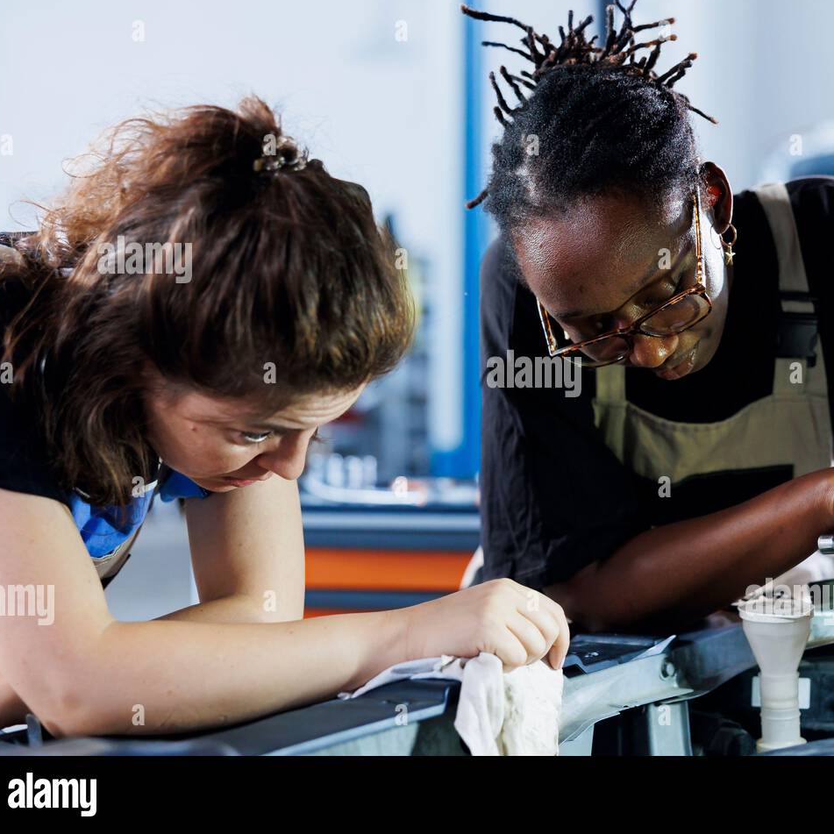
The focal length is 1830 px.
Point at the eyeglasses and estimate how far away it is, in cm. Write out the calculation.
Position in the image: (645, 325)
Edge pixels: (552, 355), (702, 277)
Size in the image = √((702 - 552)² + (355 - 277)²) = 169 px
Real size ≈ 13.0 cm
Depth = focal length · real size / size in the image = 1830 · 13.0 / 169 = 140.8 cm
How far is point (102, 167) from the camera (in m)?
1.224
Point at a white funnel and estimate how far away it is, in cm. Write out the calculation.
Position in the image: (778, 663)
Edge pixels: (777, 598), (780, 749)
Size in the image = √((780 - 777)² + (749 - 598)²) = 151 px
Real size ≈ 10.4 cm
Depth = focal length · real size / size in the image = 1830 · 10.4 / 151 = 126.0 cm
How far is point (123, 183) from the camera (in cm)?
118.9
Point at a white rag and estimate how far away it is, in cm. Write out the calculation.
Position in the image: (491, 702)
Edge pixels: (340, 693), (557, 723)
Size in the image = √((557 - 340)² + (723 - 693)²) = 219 px
Real size ≈ 13.5 cm
Depth = focal length · real size / size in the image = 1830 · 13.5 / 219 = 112.8 cm
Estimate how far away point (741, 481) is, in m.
1.559
